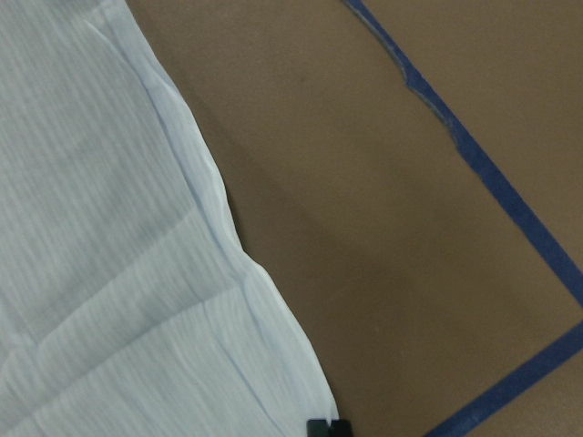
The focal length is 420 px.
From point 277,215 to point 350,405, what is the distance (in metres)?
0.096

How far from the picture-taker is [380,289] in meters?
0.201

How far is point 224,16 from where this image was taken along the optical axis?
220 millimetres

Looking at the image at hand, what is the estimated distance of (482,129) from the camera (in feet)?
0.668

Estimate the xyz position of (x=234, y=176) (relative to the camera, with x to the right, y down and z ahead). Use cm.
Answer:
(-2.9, -2.1, 21.2)

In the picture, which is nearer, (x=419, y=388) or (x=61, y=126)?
(x=419, y=388)

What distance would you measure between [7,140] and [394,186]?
0.663ft

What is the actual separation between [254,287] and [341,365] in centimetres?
5.5

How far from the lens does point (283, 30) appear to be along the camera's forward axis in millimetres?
216

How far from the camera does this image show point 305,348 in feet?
0.644

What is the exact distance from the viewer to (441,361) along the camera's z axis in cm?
19.6

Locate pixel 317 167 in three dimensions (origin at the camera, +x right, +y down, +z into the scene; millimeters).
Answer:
(12, -25, 209)

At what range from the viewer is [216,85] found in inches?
8.53

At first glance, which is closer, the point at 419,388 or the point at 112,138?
the point at 419,388

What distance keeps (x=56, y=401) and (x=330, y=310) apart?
14.3cm

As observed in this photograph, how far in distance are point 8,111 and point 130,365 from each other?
14.8cm

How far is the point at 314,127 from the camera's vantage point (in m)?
0.211

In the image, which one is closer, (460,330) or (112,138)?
(460,330)

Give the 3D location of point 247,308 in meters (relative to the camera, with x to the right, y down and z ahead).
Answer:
(-0.022, 0.044, 0.202)

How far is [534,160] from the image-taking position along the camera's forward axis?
0.200 meters

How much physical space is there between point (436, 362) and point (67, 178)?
0.204 metres
